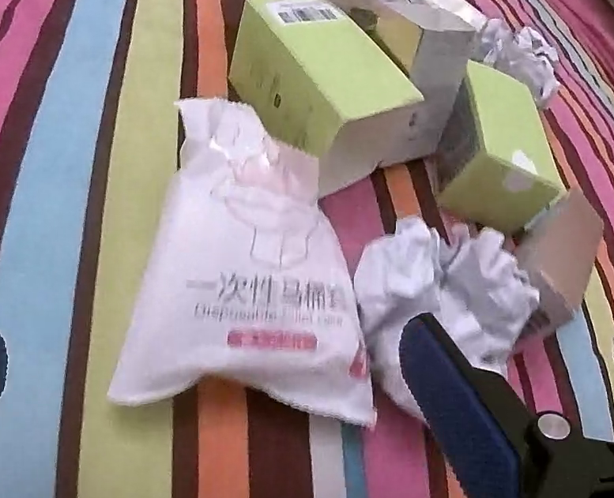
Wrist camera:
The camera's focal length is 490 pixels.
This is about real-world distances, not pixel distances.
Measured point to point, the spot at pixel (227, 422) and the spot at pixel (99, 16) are 23 centimetres apart.
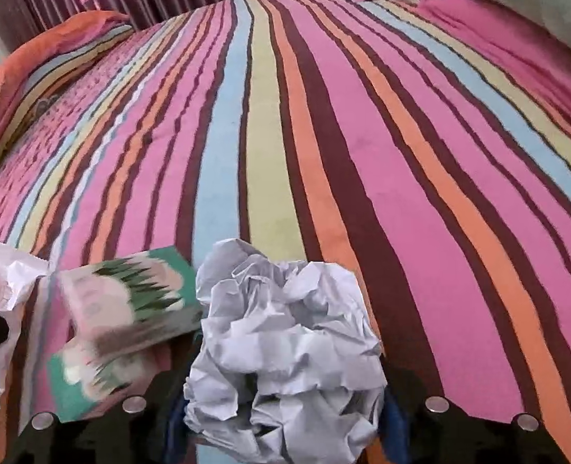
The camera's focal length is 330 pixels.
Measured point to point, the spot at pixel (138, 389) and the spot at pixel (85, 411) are 3 centimetres apart.
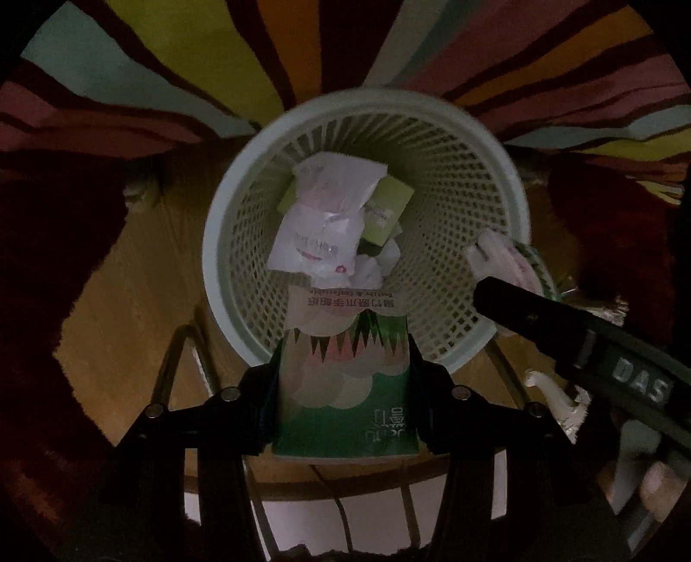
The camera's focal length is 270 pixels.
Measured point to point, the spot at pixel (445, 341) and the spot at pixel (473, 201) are 14 centimetres apart.
